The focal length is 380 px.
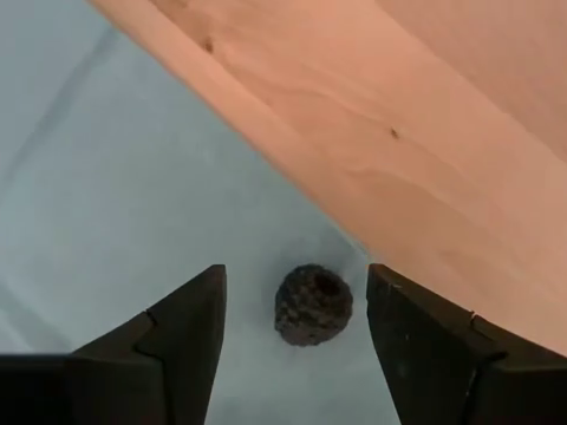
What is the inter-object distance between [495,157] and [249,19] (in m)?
0.092

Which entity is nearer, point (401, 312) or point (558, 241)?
point (401, 312)

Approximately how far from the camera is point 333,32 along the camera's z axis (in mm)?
126

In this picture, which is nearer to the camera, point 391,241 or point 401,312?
point 401,312

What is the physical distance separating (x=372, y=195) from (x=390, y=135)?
2.0cm

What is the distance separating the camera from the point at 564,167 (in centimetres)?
12.1

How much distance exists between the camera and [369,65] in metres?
0.126

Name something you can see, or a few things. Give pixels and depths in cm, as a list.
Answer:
- small dark bumpy berry [313,303]: 11.4 cm

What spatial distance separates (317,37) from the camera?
127 millimetres

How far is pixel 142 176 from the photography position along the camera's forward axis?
132 mm

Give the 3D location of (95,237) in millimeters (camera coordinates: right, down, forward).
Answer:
(-68, 9, 134)

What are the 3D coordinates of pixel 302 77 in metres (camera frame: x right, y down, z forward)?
(0.006, -0.045, 0.128)

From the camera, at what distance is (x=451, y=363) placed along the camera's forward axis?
2.63 inches

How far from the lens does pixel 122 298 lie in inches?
5.25

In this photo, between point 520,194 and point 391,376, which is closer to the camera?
point 391,376

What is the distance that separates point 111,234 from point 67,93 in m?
0.053

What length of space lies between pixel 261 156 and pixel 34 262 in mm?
93

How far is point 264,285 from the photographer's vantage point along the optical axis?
0.128 metres
